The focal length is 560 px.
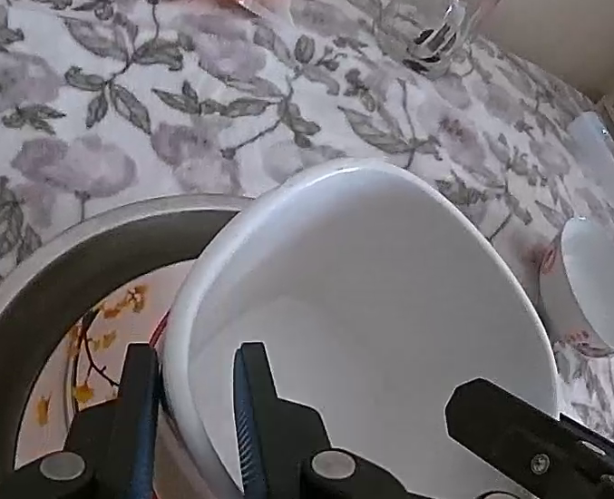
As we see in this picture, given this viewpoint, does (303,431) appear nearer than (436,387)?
Yes

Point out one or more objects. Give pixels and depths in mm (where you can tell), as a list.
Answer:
- glass mug (444, 12)
- plate (104, 320): 198 mm
- metal basin (14, 311): 176 mm

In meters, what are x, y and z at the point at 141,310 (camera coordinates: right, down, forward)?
(-0.064, 0.024, 0.210)

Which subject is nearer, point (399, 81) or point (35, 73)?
point (35, 73)

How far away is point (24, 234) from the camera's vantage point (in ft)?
0.82

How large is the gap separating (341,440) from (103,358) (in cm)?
9.4

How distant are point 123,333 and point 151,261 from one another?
0.100 ft

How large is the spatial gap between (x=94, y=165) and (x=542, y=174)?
42.2 centimetres

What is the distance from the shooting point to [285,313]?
173 mm

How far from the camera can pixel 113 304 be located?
199 millimetres

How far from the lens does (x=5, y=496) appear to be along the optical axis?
0.217 ft

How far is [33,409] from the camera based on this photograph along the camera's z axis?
16.7cm

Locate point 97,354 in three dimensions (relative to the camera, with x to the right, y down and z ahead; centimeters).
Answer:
(-7.8, 4.0, 19.7)

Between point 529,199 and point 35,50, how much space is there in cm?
42.0

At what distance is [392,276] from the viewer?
0.17m

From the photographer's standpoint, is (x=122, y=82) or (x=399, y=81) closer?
(x=122, y=82)

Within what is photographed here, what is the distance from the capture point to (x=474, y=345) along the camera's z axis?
0.555ft

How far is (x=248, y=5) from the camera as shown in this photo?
404 millimetres
